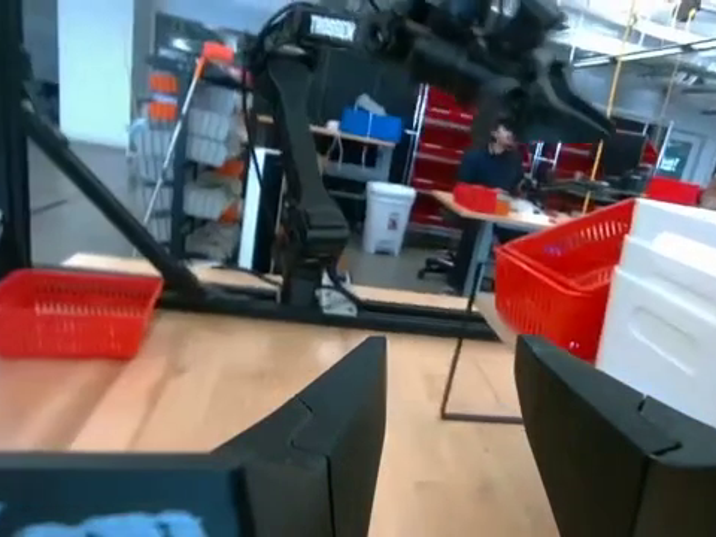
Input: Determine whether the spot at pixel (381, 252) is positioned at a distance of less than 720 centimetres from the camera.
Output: Yes.
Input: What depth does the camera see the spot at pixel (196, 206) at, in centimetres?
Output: It's about 281.7 centimetres away.
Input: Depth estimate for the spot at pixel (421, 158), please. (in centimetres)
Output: Looks like 387.7 centimetres.
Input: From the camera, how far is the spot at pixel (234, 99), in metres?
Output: 2.799 metres or so.
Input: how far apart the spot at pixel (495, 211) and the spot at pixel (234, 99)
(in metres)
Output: That's roughly 1.632 metres.
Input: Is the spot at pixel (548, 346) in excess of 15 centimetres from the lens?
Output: No.
